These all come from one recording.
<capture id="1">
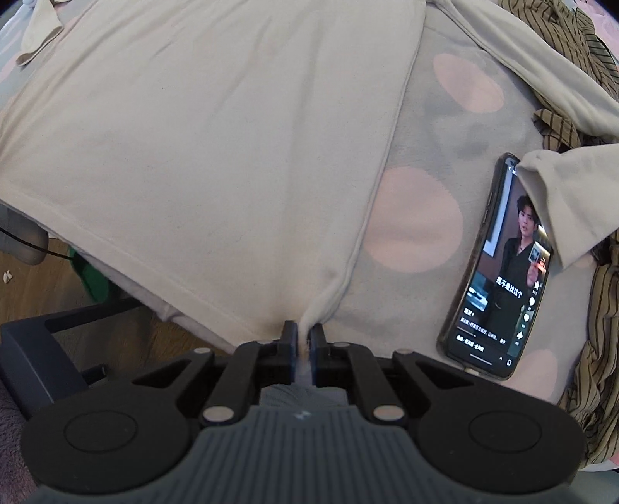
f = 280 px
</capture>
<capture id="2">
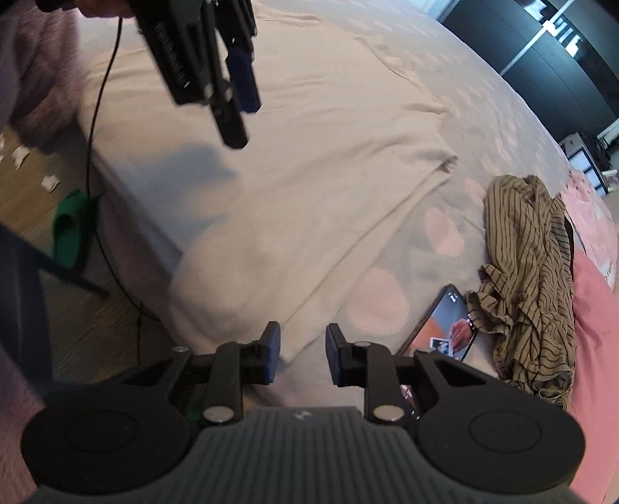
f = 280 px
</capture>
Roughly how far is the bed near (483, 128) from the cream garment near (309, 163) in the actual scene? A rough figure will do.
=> 56 cm.
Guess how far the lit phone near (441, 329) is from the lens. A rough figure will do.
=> 28 cm.
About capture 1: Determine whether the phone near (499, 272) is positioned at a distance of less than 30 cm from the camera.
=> Yep.
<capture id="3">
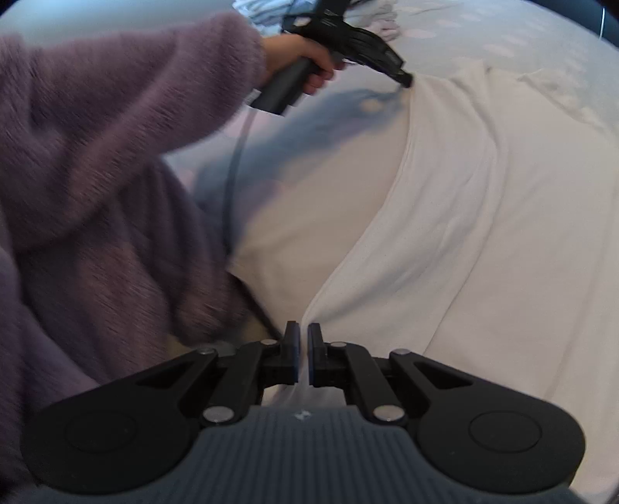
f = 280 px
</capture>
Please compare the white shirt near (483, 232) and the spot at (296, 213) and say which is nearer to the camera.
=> The white shirt near (483, 232).
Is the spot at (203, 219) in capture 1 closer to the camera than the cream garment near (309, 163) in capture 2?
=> Yep.
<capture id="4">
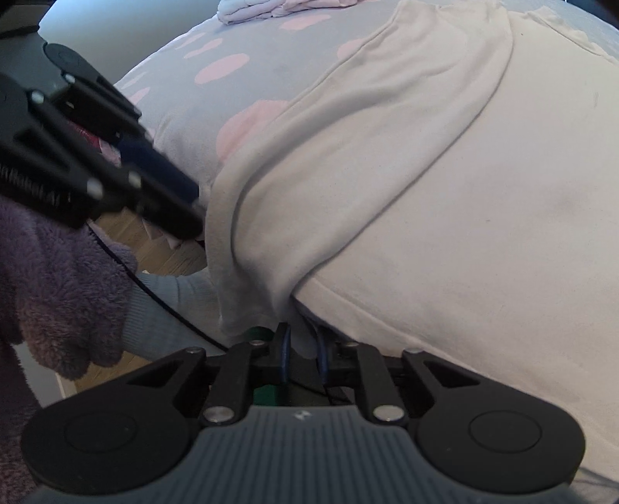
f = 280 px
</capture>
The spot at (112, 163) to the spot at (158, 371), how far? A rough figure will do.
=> 8 cm.
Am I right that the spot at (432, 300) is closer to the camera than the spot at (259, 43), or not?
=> Yep.
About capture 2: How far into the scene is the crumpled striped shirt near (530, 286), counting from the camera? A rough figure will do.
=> 33 cm.
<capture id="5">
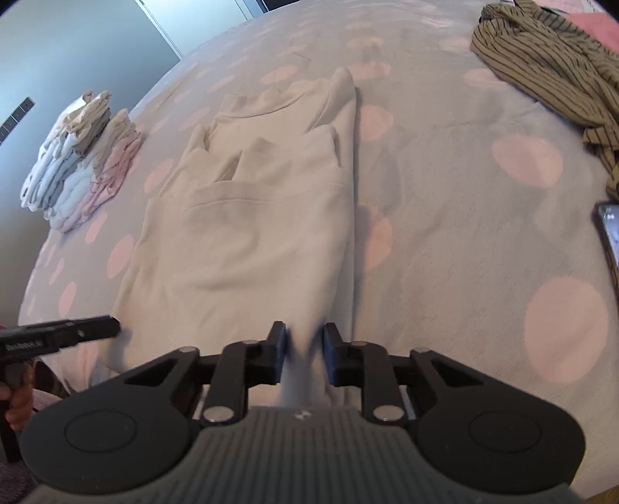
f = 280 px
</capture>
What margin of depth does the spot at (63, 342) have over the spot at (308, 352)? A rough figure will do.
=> 3 cm.
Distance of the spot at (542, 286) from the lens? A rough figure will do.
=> 14 cm.
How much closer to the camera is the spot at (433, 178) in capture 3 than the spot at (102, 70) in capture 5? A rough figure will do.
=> 115 cm.
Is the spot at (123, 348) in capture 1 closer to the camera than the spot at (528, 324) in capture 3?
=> Nope.
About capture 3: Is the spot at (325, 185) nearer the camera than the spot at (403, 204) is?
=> Nope.
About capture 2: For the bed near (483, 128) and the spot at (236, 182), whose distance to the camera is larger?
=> The bed near (483, 128).
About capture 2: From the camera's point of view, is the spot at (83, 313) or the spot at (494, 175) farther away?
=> The spot at (83, 313).
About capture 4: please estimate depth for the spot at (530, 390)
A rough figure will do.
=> 6 cm.
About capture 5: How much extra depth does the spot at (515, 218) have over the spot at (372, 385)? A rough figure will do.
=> 10 cm.
